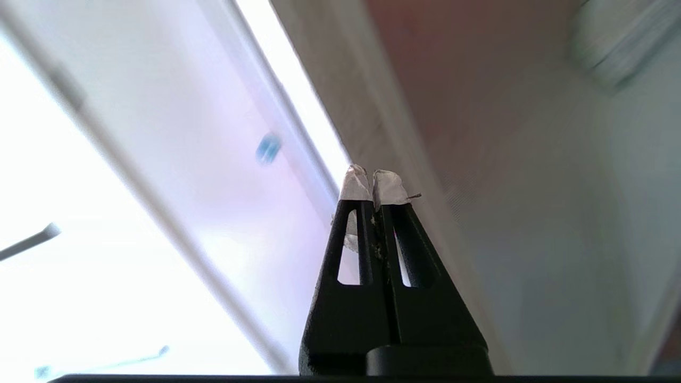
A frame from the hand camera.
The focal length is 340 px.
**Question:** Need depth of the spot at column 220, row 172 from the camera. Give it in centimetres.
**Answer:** 95.4 centimetres

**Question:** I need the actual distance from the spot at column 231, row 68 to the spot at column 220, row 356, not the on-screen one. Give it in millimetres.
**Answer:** 1088 millimetres

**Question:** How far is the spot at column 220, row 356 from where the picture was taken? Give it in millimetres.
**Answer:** 1329 millimetres

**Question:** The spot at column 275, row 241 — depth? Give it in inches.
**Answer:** 40.6 inches

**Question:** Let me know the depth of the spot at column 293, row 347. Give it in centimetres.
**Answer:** 123.7 centimetres

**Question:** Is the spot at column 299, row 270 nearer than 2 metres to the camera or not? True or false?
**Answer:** true

